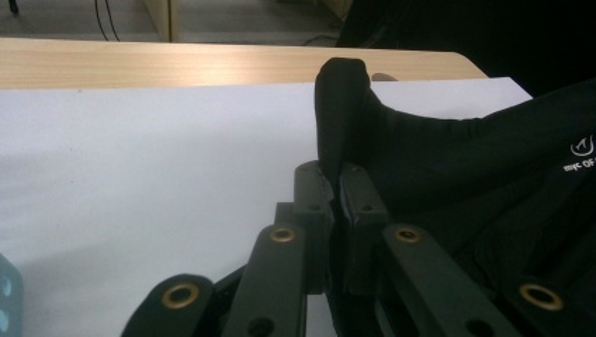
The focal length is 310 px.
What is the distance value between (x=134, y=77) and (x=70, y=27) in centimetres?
131.4

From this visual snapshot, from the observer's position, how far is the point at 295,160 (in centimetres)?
25.7

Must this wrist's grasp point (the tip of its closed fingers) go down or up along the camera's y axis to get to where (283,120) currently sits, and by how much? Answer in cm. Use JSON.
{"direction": "up", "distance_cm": 5.1}

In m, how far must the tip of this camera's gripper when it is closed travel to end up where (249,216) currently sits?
0.113

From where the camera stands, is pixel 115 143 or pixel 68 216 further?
pixel 115 143

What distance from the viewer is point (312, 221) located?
8.1 cm

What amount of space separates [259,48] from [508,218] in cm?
31.7

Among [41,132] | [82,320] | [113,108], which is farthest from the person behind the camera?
[113,108]

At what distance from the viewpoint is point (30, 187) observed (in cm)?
18.0

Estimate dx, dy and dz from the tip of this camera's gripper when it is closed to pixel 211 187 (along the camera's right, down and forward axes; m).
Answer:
(-0.072, 0.007, 0.105)

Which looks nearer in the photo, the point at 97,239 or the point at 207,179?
the point at 97,239

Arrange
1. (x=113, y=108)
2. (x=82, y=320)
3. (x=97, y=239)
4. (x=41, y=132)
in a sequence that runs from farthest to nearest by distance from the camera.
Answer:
(x=113, y=108) → (x=41, y=132) → (x=97, y=239) → (x=82, y=320)

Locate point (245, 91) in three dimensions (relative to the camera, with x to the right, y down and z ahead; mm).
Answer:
(-49, -73, 292)

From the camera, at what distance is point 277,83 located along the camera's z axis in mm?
342

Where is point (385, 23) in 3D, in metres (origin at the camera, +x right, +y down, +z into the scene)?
(0.382, -0.621, 1.297)

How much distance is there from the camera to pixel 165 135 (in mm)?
234

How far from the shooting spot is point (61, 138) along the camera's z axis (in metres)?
0.206

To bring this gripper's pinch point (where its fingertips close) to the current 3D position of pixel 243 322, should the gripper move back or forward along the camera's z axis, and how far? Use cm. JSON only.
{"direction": "back", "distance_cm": 6.3}

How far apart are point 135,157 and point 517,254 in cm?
27.6

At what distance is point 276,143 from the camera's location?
262mm

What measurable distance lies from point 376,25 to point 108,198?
139.4 cm

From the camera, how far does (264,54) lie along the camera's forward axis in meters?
0.375

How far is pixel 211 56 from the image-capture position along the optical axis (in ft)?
1.118

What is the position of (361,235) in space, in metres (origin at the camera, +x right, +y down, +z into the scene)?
(0.017, 0.017, 0.079)

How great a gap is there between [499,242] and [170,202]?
0.745 ft

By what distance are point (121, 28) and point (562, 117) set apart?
5.099 feet

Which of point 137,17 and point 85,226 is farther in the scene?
point 137,17
